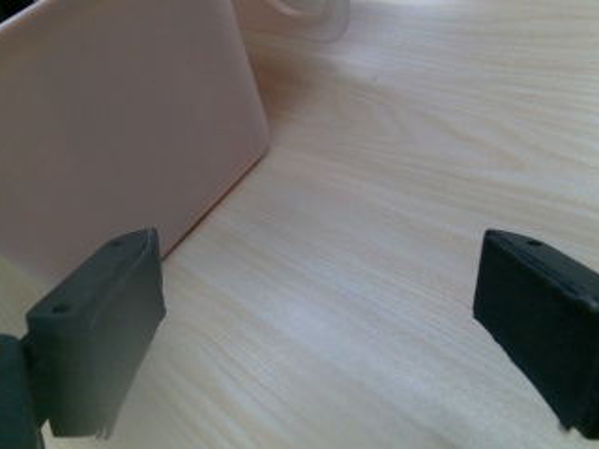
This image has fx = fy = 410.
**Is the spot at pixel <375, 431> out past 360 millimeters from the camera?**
no

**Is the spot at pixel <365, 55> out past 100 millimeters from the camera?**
yes

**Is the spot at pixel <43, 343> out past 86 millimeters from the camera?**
no

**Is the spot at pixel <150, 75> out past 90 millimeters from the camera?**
yes

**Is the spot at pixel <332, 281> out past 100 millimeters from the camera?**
yes

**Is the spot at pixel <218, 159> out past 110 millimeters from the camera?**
yes

